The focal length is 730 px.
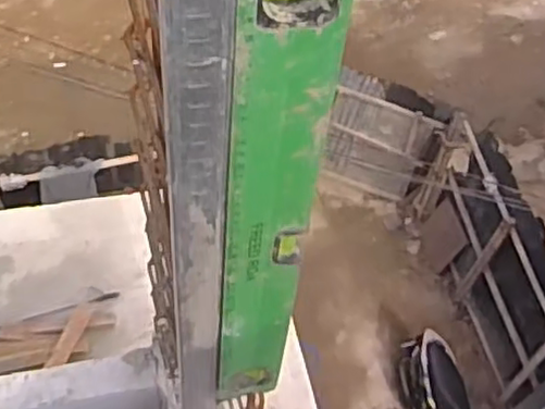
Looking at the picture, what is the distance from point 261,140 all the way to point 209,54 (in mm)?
77

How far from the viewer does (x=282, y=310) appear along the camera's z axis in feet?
2.019

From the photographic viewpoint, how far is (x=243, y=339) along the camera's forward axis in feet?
2.083

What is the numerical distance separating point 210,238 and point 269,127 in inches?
4.68

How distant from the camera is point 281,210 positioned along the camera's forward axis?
19.12 inches

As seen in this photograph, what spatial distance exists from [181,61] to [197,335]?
12.68 inches

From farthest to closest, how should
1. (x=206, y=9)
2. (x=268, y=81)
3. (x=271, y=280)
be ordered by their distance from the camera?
(x=271, y=280), (x=268, y=81), (x=206, y=9)

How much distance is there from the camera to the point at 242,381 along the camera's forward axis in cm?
70.8

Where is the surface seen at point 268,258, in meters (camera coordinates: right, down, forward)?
(-0.003, 0.038, 0.535)

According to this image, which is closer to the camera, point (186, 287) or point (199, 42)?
point (199, 42)

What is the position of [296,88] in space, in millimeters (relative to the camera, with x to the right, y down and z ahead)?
(13, -63, 394)

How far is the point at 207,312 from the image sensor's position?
59.4cm

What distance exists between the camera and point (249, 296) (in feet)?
1.880

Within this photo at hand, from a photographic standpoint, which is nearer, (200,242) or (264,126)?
(264,126)

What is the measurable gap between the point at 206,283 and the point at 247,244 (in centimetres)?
6.4

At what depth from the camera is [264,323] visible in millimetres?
627

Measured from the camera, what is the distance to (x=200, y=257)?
1.719 ft

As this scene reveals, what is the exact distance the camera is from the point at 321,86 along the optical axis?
0.396 m

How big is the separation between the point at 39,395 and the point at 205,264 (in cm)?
110.4

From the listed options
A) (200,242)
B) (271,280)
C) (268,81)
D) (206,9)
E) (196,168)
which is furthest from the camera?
(271,280)

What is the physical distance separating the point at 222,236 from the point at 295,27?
18.8 centimetres

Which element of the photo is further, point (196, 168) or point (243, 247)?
point (243, 247)

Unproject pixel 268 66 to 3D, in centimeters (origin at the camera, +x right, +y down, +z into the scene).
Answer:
(-0.2, -7.1, 37.5)
